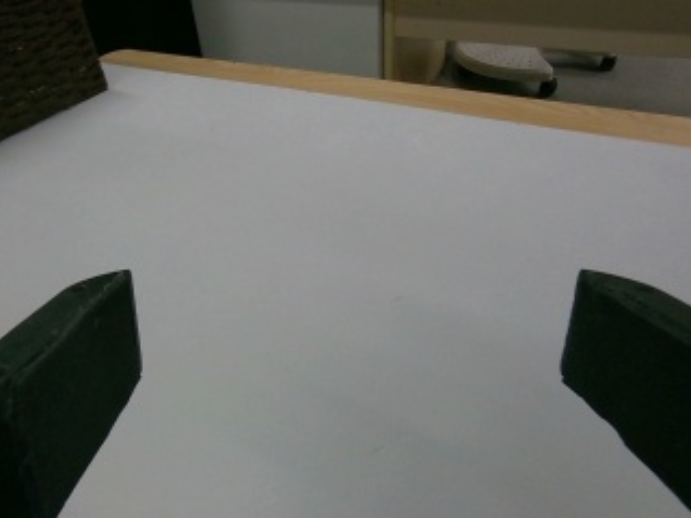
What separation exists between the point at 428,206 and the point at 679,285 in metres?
0.141

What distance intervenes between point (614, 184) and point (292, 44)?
1.475m

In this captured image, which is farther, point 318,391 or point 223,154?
point 223,154

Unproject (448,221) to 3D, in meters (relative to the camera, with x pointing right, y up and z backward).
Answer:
(0.064, 0.024, -0.303)

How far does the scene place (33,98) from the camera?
0.439 metres

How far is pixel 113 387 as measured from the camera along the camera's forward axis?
78 mm

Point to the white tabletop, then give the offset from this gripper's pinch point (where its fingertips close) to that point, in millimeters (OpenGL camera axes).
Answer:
[335, 203], offset (-7, 44, -212)

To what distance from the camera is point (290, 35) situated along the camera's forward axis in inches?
61.46

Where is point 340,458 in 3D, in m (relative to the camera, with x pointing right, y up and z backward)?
(-0.002, -0.082, -0.193)

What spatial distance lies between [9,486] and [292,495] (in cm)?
14.2

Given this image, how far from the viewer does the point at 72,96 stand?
475mm

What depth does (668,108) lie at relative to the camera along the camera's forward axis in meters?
1.642

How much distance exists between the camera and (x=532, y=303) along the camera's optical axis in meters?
0.250

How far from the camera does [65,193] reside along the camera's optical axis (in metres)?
0.353

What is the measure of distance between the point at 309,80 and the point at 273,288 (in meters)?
0.352

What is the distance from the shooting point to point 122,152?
0.398 m

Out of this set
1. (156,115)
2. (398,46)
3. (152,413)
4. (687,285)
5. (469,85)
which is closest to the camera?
(152,413)

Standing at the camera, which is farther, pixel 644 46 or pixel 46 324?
pixel 644 46
